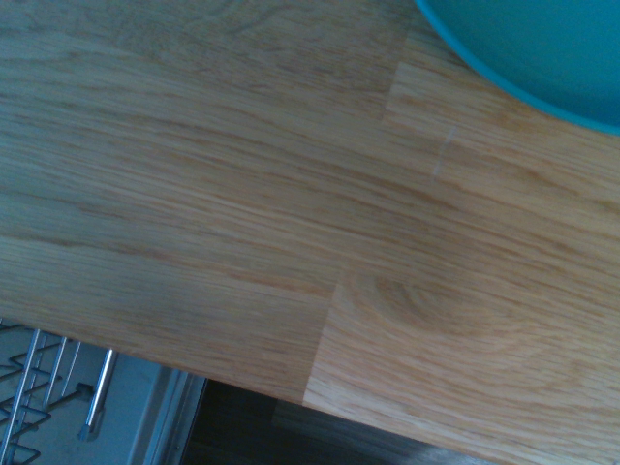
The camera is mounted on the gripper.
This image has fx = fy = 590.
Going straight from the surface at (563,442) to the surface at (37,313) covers 15.4 cm.
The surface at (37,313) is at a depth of 16.6 cm.
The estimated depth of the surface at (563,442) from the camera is 17.1 cm.
